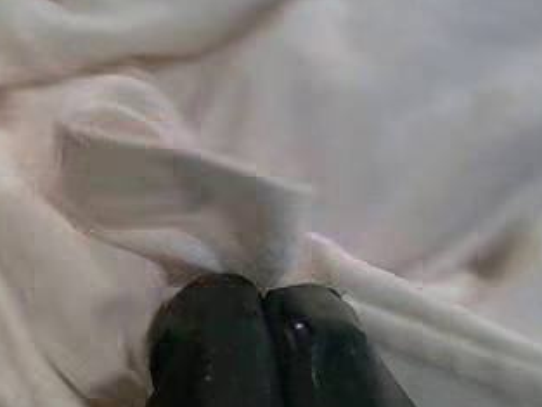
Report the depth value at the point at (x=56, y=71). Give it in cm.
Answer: About 13.1 centimetres.
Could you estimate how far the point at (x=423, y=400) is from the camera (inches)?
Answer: Close to 3.7 inches.
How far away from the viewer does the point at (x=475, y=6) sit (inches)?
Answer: 5.1 inches from the camera.
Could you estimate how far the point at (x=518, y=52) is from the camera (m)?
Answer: The depth is 0.125 metres.
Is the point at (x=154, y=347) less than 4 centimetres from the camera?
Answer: nope
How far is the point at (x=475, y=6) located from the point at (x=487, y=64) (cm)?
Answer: About 1.3 centimetres.
